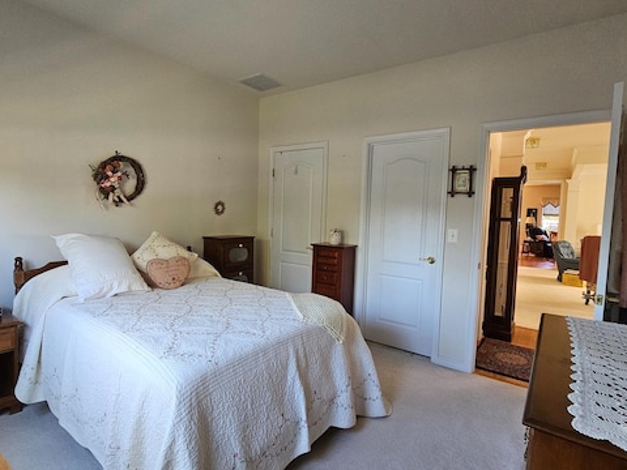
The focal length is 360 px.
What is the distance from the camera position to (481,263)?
321cm

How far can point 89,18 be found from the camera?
2.63 m

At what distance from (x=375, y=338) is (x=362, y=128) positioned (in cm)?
216

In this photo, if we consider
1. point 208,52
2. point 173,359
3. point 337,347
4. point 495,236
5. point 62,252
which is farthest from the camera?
point 495,236

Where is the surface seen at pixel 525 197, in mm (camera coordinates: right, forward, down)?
(7577, 13100, -1333)

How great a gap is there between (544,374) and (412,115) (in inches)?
103

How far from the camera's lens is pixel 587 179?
28.5 feet

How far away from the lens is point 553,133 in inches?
213

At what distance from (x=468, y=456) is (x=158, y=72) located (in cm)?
379

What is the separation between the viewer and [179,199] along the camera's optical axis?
11.6 ft

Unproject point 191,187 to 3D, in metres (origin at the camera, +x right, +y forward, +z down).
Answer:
(-1.27, 3.63, -0.49)

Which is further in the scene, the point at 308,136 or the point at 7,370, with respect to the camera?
the point at 308,136

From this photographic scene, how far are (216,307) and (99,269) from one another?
886 mm

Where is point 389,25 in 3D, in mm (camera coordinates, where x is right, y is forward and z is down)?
(558, 2649, -1542)

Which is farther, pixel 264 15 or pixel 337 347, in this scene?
pixel 264 15

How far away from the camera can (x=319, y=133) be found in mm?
3934

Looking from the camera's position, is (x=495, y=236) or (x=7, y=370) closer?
(x=7, y=370)

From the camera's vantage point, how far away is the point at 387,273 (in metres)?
3.61

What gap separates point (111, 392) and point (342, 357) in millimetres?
1215

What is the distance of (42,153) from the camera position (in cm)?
255

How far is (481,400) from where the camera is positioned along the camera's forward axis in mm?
2677

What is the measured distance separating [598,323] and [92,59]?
3.84 metres

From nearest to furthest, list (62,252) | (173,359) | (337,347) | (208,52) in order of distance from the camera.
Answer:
(173,359), (337,347), (62,252), (208,52)
